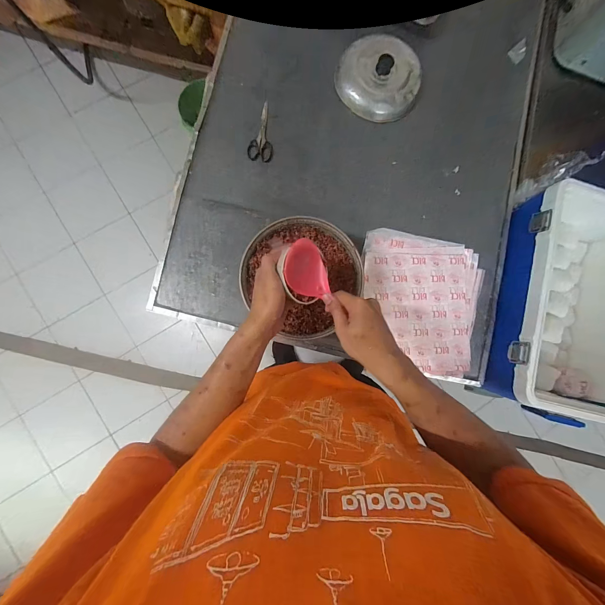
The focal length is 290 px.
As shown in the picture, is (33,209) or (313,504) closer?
(313,504)

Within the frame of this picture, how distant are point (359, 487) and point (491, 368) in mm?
575

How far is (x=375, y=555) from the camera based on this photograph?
0.583ft

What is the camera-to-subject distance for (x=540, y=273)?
1.985 feet

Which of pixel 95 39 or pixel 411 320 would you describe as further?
pixel 95 39

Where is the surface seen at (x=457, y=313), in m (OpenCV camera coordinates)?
(0.367, 0.025, 0.679)

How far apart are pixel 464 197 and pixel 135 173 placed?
1.45 metres

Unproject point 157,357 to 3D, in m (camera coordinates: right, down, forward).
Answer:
(-0.687, 0.262, 1.362)

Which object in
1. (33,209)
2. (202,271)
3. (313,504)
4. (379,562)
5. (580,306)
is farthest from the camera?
(33,209)

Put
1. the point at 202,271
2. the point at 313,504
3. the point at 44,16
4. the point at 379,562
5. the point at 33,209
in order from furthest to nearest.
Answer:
the point at 33,209 → the point at 44,16 → the point at 202,271 → the point at 313,504 → the point at 379,562

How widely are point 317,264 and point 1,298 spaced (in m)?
1.75

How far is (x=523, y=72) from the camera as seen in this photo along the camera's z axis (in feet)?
2.42

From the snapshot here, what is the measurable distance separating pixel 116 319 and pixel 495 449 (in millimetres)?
1508

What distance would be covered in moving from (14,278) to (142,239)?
620 millimetres

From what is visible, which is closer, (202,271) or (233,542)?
(233,542)

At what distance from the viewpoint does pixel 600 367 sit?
703 millimetres

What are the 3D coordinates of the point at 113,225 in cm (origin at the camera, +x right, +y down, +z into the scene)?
(-91.1, -37.2, 138.2)

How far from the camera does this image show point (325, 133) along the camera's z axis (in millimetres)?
691

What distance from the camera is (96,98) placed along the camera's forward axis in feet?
4.49

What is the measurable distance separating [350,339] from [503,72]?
0.85 meters

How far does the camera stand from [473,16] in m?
0.72

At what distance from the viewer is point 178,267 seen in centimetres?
64.5

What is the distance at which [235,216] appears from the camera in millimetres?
664
